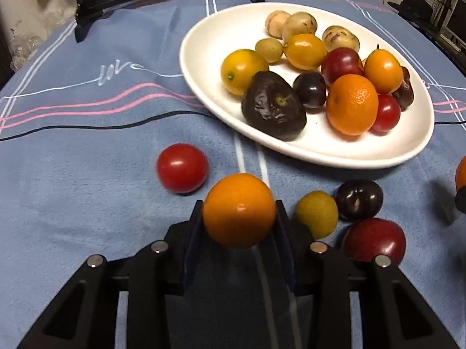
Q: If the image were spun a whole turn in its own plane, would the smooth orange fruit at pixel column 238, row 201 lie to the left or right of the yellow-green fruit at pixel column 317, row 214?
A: Left
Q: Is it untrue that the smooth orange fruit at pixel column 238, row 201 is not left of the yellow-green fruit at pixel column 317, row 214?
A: Yes
